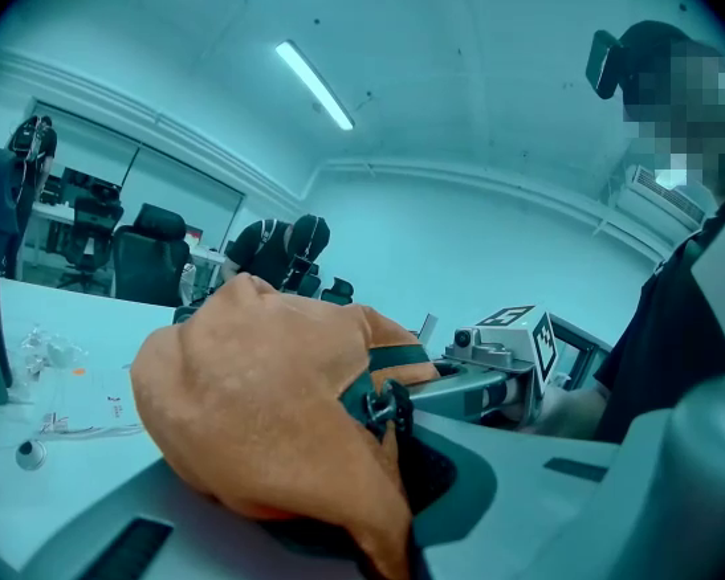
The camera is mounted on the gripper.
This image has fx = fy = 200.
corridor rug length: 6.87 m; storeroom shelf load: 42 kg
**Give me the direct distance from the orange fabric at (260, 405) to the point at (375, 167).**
about 315 cm

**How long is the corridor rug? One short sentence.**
The corridor rug is 6.87 m long.

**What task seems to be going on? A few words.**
Handling a piece of orange cloth

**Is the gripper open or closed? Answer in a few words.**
Closed on the fabric

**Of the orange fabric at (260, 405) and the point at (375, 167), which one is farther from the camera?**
the point at (375, 167)

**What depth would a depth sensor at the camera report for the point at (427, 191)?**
about 236 cm

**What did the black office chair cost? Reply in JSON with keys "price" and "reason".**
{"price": null, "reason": "can't tell from the photo"}

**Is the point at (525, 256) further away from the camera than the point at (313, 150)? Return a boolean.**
false

